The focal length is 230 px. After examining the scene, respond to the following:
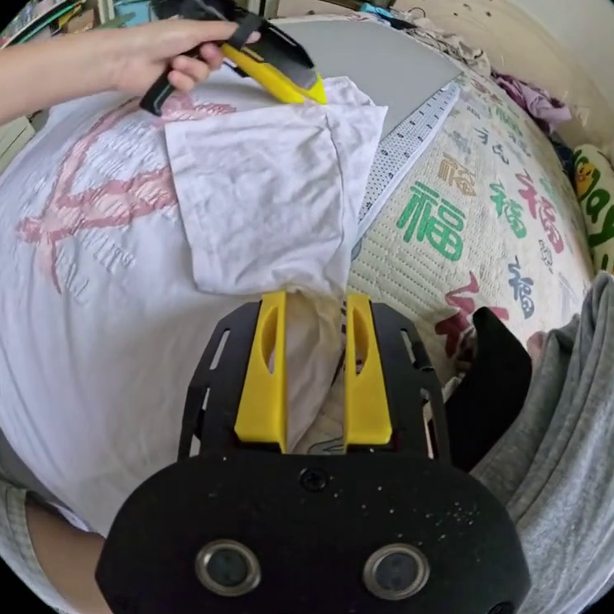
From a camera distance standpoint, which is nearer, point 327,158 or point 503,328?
point 503,328

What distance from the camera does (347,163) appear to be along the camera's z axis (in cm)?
21.3

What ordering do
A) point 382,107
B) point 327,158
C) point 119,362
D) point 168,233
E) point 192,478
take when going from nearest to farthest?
1. point 192,478
2. point 119,362
3. point 168,233
4. point 327,158
5. point 382,107

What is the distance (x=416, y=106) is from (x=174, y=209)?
43.5cm

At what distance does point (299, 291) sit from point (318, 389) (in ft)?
0.253

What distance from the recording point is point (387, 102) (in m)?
0.273

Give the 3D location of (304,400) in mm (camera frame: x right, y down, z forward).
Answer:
(-2, 72, 172)

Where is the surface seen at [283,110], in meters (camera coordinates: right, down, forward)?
(-0.031, -0.233, 0.216)

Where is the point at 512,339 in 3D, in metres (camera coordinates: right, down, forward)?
(0.188, 0.032, 0.160)

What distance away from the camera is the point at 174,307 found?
0.158 m

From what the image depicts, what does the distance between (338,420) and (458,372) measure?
0.133 metres

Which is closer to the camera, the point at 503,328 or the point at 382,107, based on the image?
the point at 503,328

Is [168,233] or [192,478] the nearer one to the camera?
[192,478]

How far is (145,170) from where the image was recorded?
0.173m

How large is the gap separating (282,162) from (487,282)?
0.277 m

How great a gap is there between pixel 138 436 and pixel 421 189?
0.388 meters

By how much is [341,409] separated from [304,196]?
184 mm

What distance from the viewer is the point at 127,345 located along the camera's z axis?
0.145m

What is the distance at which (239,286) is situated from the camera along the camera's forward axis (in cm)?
16.4

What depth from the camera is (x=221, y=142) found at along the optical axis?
18.9cm

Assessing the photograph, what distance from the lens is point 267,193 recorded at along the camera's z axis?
186 mm

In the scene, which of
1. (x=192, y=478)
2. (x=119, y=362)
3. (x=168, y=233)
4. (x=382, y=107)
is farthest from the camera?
(x=382, y=107)

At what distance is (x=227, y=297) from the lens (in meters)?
0.167
